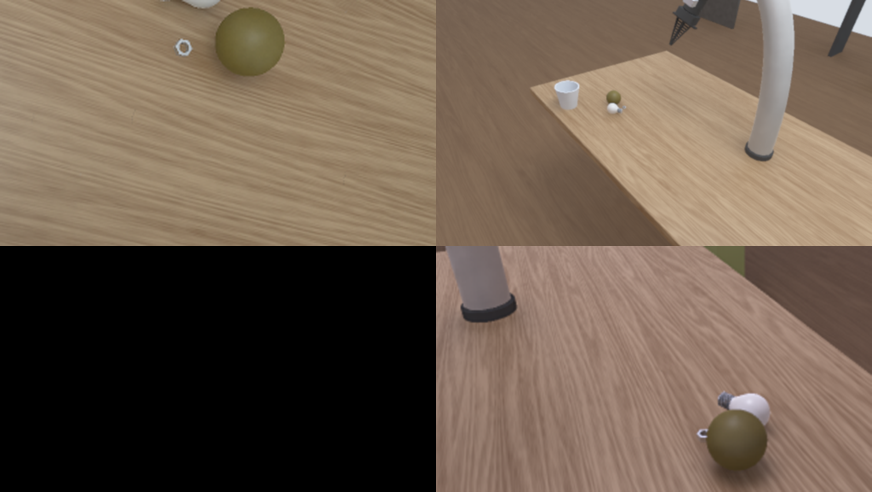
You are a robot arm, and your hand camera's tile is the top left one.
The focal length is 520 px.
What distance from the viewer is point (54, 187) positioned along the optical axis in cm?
38.1

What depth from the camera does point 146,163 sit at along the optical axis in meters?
0.41

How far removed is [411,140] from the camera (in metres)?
0.54

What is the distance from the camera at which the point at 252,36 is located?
1.322ft

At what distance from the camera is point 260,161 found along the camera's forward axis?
0.46m

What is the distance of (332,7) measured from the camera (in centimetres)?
50.8

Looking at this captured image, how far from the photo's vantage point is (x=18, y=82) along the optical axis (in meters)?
0.37

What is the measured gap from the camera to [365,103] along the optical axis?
1.697 feet
